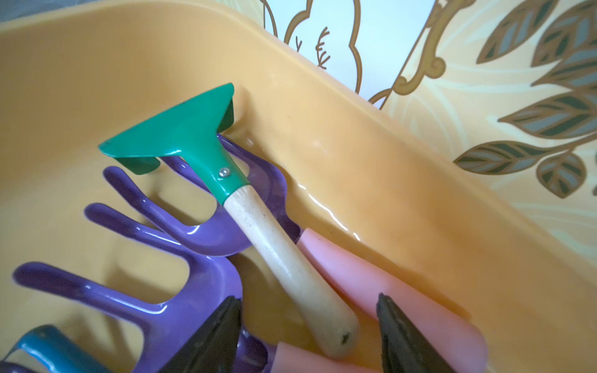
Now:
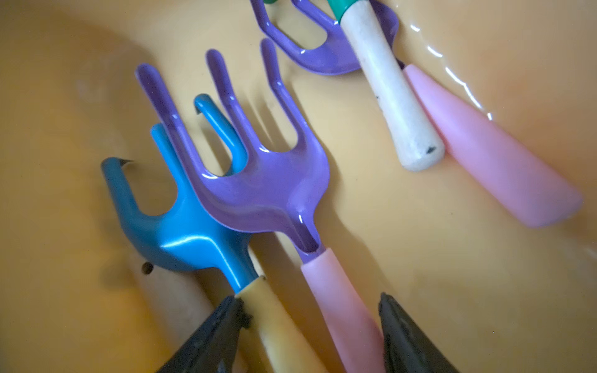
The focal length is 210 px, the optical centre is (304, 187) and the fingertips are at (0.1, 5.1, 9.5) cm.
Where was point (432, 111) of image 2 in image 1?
[337, 276]
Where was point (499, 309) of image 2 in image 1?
out of view
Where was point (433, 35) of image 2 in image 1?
[318, 194]
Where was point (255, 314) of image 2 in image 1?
out of view
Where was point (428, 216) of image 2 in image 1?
out of view
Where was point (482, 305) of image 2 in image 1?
out of view
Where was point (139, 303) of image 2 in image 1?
out of view
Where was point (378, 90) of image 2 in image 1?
[276, 272]
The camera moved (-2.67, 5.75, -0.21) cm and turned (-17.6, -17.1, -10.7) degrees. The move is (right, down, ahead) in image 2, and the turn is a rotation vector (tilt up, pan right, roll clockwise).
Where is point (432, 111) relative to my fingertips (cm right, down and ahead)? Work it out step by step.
Same point in image 1: (337, 276)
Lens distortion: small, but non-square pixels can throw off triangulation
Depth by eye ≈ 11.5 cm
Right of the camera ≈ 7.0 cm
Down from the camera ≈ -3.9 cm
From the fingertips = (right, down, depth) - fingertips = (7.0, -3.9, 11.5) - (0.1, 5.1, 9.5) = (6.9, -9.0, 2.0) cm
Would the fingertips close on that exact spot? no
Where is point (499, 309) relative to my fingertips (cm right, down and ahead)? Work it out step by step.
Same point in image 1: out of view, so can't triangulate
Depth by eye ≈ 10.7 cm
Right of the camera ≈ 10.0 cm
Down from the camera ≈ 5.8 cm
From the fingertips = (right, down, depth) - fingertips = (10.0, 5.8, 10.7) - (0.1, 5.1, 9.5) = (9.9, 0.7, 1.2) cm
Would the fingertips close on that exact spot? no
